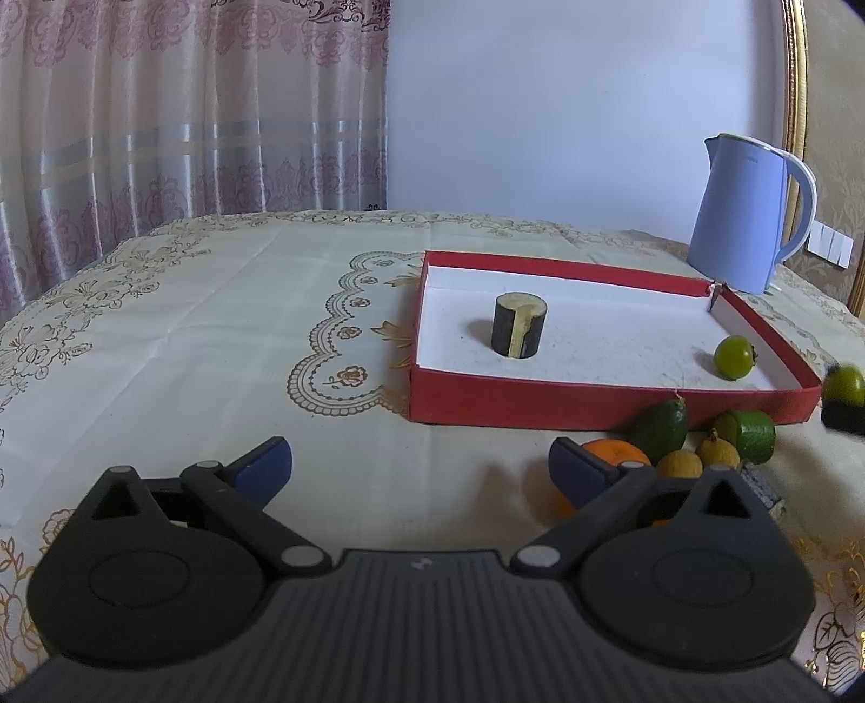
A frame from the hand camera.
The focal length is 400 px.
> If the camera's view of one object were obstructed by the other after lining them up, which would be getting obstructed, the cut stub or the orange at pixel (623, 450)?
the cut stub
> Reading the image from its right edge, does the cut stub come later than the blue electric kettle?
yes
> If the box drawn around the blue electric kettle is expanded until it covers the cut stub too, which vertical edge of the box stays where it was, the right or left one?
right
